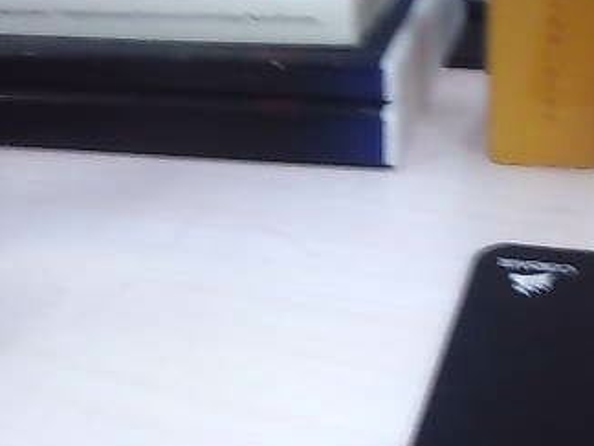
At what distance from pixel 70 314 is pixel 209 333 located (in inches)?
2.42

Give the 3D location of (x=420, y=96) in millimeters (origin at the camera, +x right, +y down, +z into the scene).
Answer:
(66, -68, 449)

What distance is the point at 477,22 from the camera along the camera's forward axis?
54.6 cm

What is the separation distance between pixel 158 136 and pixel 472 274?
19.8cm

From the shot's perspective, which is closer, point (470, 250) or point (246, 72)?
point (470, 250)

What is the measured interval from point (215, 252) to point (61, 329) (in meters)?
0.071

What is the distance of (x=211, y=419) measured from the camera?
282 millimetres

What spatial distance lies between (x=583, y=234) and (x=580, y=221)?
0.010m

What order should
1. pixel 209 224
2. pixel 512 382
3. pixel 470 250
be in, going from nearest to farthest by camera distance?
1. pixel 512 382
2. pixel 470 250
3. pixel 209 224

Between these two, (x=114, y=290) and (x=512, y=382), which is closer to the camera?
(x=512, y=382)

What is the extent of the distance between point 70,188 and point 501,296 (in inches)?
9.30

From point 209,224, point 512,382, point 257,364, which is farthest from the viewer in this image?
point 209,224

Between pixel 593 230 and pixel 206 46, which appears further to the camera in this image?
pixel 206 46

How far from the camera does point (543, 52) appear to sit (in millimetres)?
363

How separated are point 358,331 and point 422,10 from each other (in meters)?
0.202

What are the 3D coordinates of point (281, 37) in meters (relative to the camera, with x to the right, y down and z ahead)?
(-0.007, -0.092, 0.429)

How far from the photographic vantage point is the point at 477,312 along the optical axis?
0.304m

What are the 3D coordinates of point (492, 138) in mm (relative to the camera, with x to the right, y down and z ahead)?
(93, -41, 397)

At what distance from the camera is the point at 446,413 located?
26.2 centimetres

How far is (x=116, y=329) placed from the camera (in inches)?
13.06

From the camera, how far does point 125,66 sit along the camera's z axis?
451 mm

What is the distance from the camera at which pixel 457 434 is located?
0.835 ft

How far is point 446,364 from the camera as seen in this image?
28.3 cm
